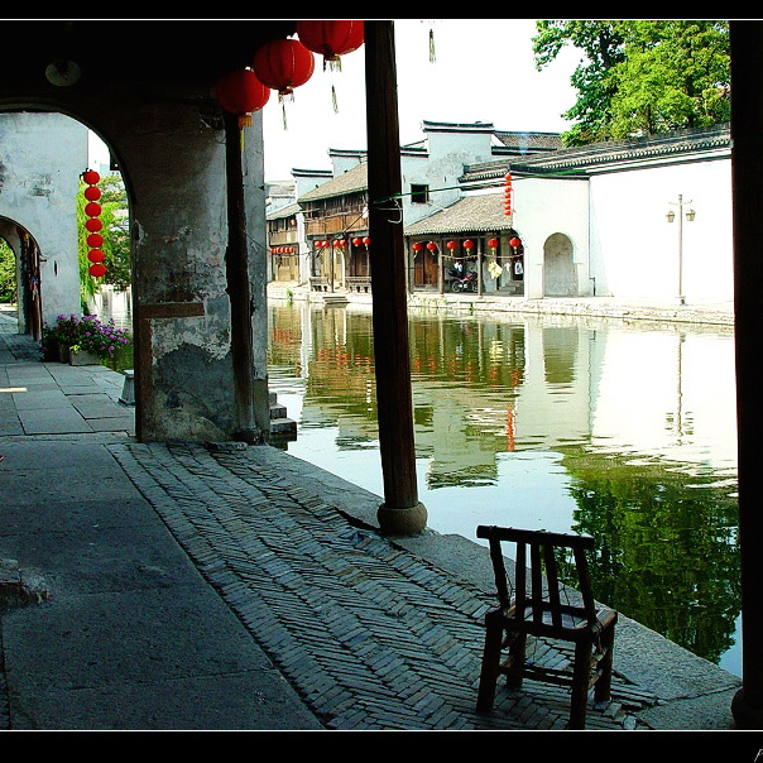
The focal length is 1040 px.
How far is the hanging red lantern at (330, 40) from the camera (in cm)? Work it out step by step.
Edges: (298, 39), (364, 39)
True size ≈ 38.0 cm
Apparent size = 364 − 298 = 66 px
Distance = focal length × true size / apparent size = 1040 × 38.0 / 66 = 598.8 cm
